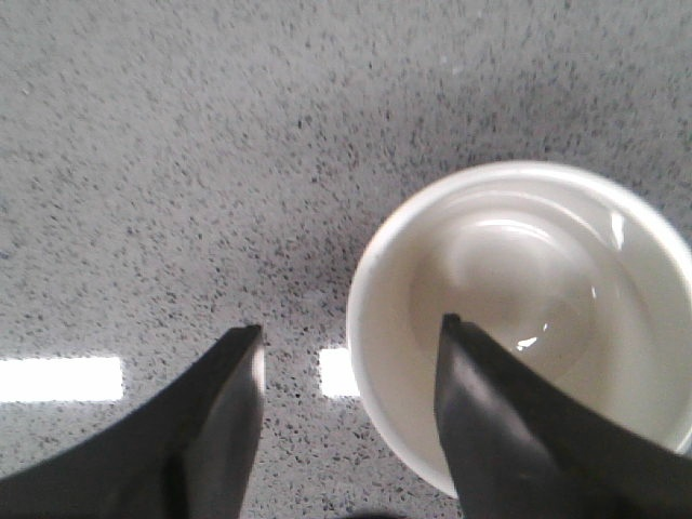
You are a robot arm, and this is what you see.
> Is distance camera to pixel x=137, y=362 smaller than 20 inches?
Yes
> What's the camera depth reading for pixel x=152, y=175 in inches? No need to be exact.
10 inches
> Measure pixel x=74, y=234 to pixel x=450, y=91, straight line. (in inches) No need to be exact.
8 inches
